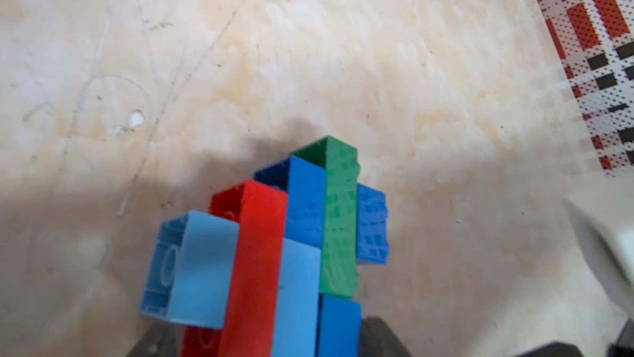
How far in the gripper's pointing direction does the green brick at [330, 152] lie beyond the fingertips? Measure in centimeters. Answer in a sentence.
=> The green brick at [330, 152] lies ahead of the gripper tips, along the gripper axis, by 8.2 centimeters.
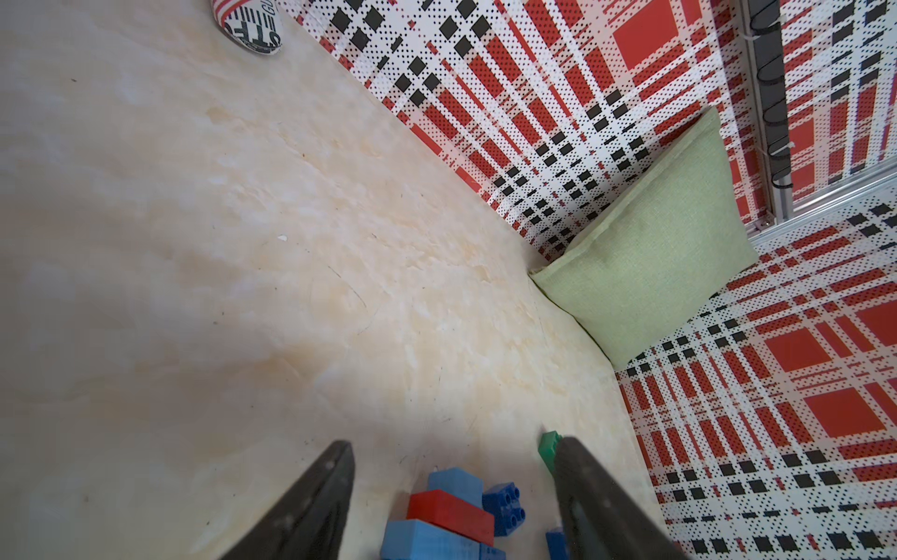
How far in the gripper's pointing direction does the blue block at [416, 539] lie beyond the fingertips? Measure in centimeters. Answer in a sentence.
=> The blue block at [416, 539] lies ahead of the gripper tips, along the gripper axis, by 4.4 centimeters.
